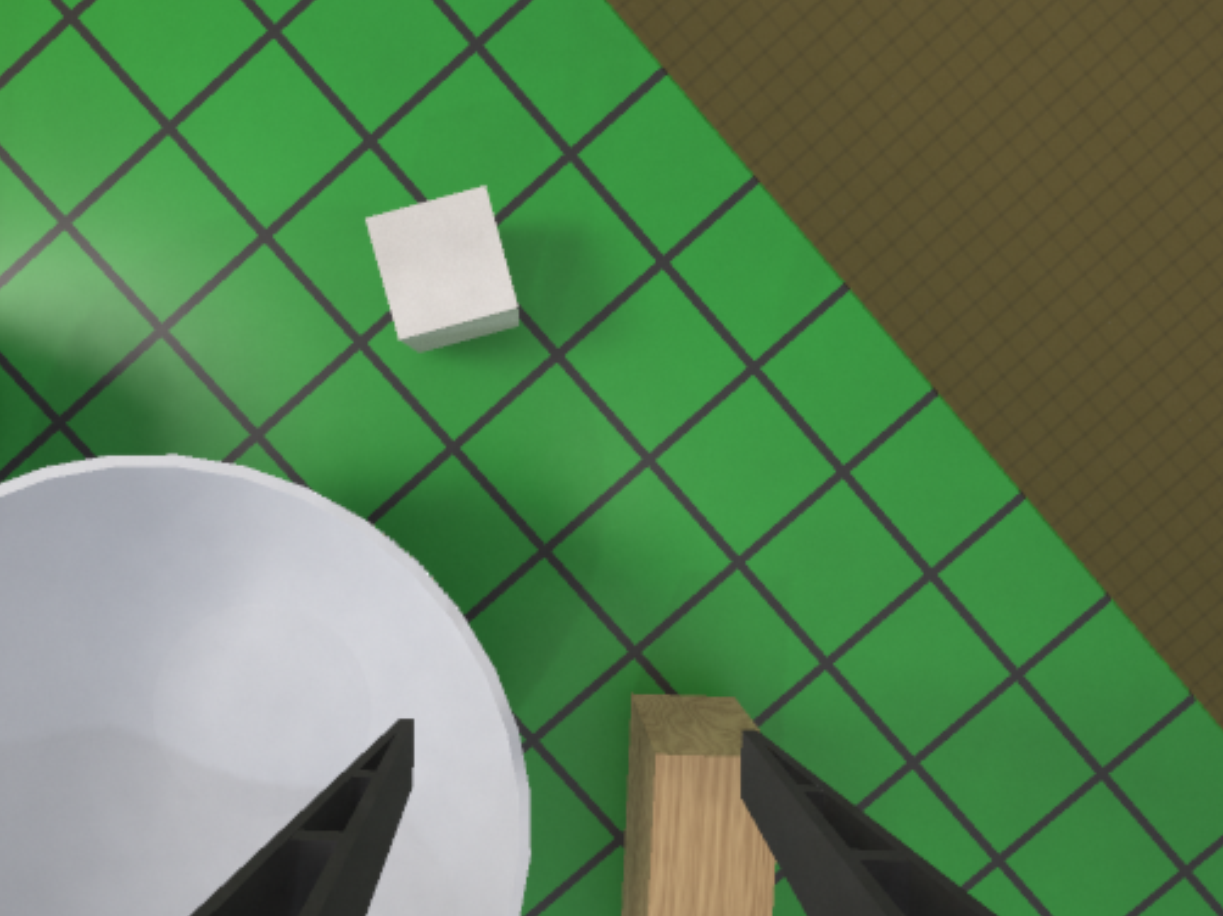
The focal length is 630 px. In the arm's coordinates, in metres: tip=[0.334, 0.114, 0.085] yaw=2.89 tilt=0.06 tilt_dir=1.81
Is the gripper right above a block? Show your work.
Block: pixel (695, 887)
Spot straight below the gripper: (555, 623)
Offset right in the image: about 0.042 m
Offset up in the image: about -0.068 m
Image right, in the arm's axes = (cos(yaw), sin(yaw)) = (cos(2.89), sin(2.89)) = (-0.969, 0.249)
Image up, in the arm's axes = (-sin(yaw), cos(yaw)) = (-0.249, -0.969)
Move = offset right * image right + offset up * image up = 0.042 * (-0.969, 0.249) + (-0.068) * (-0.249, -0.969) = (-0.024, 0.076) m
Goal = tip + move = (0.334, 0.114) + (-0.024, 0.076) = (0.310, 0.190) m
Distance to move = sqrt((-0.024)^2 + 0.076^2) = 0.080 m
Lined up (within 0.02 m)? 0.080 >= 0.02, so no
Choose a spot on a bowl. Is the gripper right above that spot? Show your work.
Bowl: pixel (137, 766)
Spot straight below the gripper: (555, 623)
Offset right in the image: about -0.149 m
Offset up in the image: about -0.054 m
Image right, in the arm's axes = (cos(yaw), sin(yaw)) = (cos(2.89), sin(2.89)) = (-0.969, 0.249)
Image up, in the arm's axes = (-sin(yaw), cos(yaw)) = (-0.249, -0.969)
Move = offset right * image right + offset up * image up = -0.149 * (-0.969, 0.249) + (-0.054) * (-0.249, -0.969) = (0.158, 0.015) m
Goal = tip + move = (0.334, 0.114) + (0.158, 0.015) = (0.492, 0.129) m
Distance to move = sqrt(0.158^2 + 0.015^2) = 0.159 m
Lined up (within 0.02 m)? 0.159 >= 0.02, so no
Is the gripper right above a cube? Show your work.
Cube: pixel (444, 271)
Spot straight below the gripper: (555, 623)
Offset right in the image: about -0.039 m
Offset up in the image: about 0.118 m
Image right, in the arm's axes = (cos(yaw), sin(yaw)) = (cos(2.89), sin(2.89)) = (-0.969, 0.249)
Image up, in the arm's axes = (-sin(yaw), cos(yaw)) = (-0.249, -0.969)
Move = offset right * image right + offset up * image up = -0.039 * (-0.969, 0.249) + 0.118 * (-0.249, -0.969) = (0.008, -0.124) m
Goal = tip + move = (0.334, 0.114) + (0.008, -0.124) = (0.342, -0.010) m
Distance to move = sqrt(0.008^2 + (-0.124)^2) = 0.124 m
Lined up (within 0.02 m)? 0.124 >= 0.02, so no
